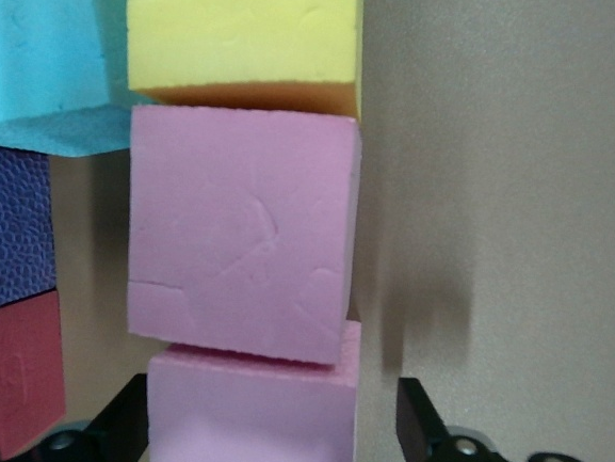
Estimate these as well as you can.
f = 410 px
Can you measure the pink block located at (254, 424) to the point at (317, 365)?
Approx. 0.023m
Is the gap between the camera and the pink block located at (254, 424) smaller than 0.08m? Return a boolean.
False
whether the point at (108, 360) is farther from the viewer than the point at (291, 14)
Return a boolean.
True
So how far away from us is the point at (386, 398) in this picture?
Approx. 0.165m
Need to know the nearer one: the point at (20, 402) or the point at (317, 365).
The point at (317, 365)
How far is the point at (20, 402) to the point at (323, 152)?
Approx. 0.159m
